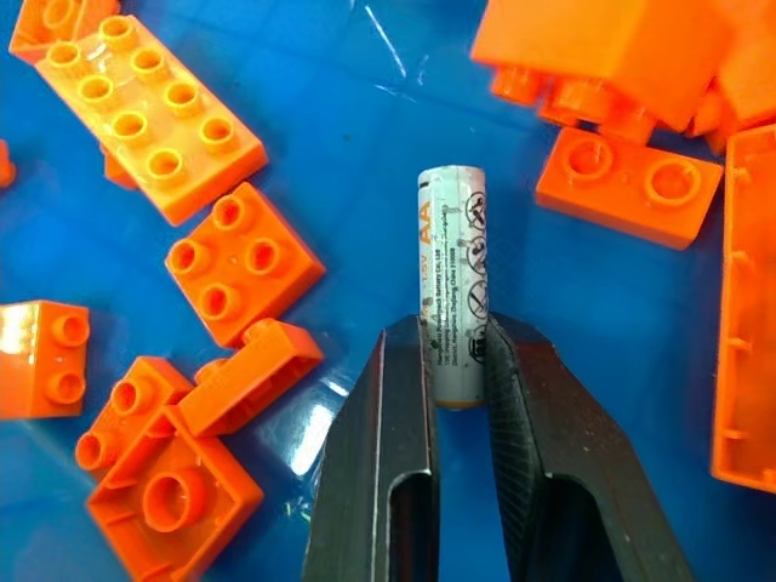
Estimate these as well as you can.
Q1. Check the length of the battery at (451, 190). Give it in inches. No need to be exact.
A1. Around 2 in long.

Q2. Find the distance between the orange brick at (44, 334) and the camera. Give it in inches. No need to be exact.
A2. Depth: 5 in.

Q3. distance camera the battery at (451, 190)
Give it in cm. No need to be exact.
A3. I'd estimate 10 cm.

